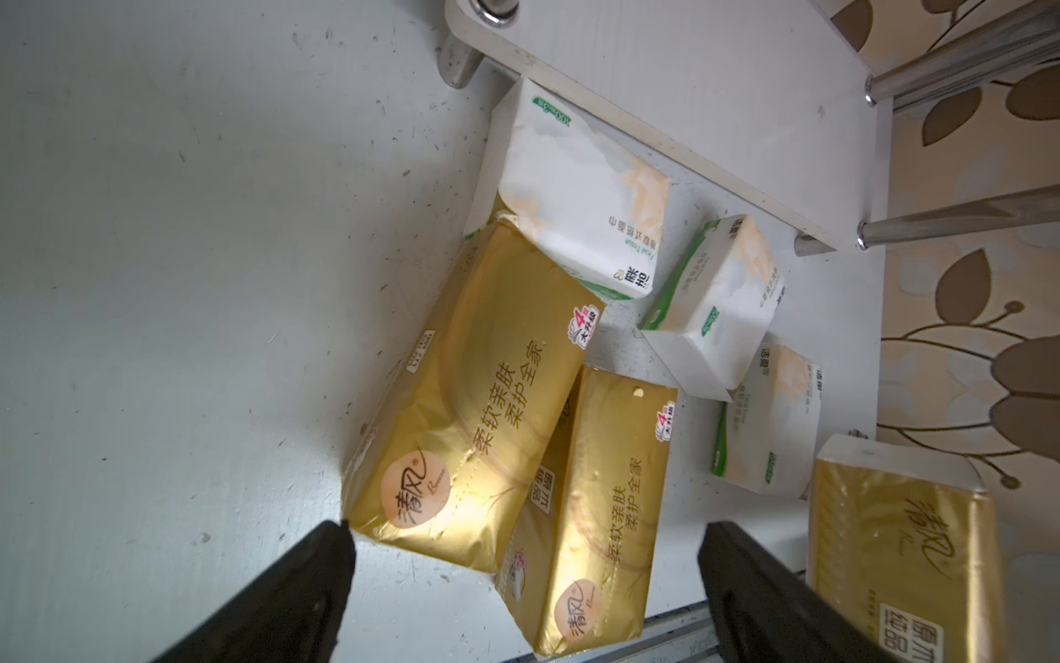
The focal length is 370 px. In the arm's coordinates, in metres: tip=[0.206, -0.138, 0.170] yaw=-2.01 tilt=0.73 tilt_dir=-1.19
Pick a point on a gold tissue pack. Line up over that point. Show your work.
Gold tissue pack: pixel (439, 473)
Going straight down, the gripper lands at: (431, 456)
Offset right in the image: about 0.004 m
Offset up in the image: about -0.007 m
Image right, in the arm's axes = (cos(yaw), sin(yaw)) = (cos(-2.01), sin(-2.01)) = (-0.425, -0.905)
Image up, in the arm's axes = (-sin(yaw), cos(yaw)) = (0.905, -0.425)
Move = offset right * image right + offset up * image up = 0.004 * (-0.425, -0.905) + (-0.007) * (0.905, -0.425) = (-0.008, -0.001) m
Goal = tip + move = (0.206, -0.138) + (-0.008, -0.001) = (0.198, -0.139) m
Length of the move = sqrt((-0.008)^2 + (-0.001)^2) = 0.008 m
Lined up already (within 0.02 m)? 0.008 < 0.02, so yes
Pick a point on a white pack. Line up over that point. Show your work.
White pack: pixel (583, 196)
Going straight down, the gripper lands at: (431, 456)
Offset right in the image: about 0.099 m
Offset up in the image: about 0.135 m
Image right, in the arm's axes = (cos(yaw), sin(yaw)) = (cos(-2.01), sin(-2.01)) = (-0.425, -0.905)
Image up, in the arm's axes = (-sin(yaw), cos(yaw)) = (0.905, -0.425)
Move = offset right * image right + offset up * image up = 0.099 * (-0.425, -0.905) + 0.135 * (0.905, -0.425) = (0.080, -0.147) m
Goal = tip + move = (0.206, -0.138) + (0.080, -0.147) = (0.286, -0.285) m
Length of the move = sqrt(0.080^2 + (-0.147)^2) = 0.167 m
Lined up already (within 0.02 m)? 0.167 >= 0.02, so no
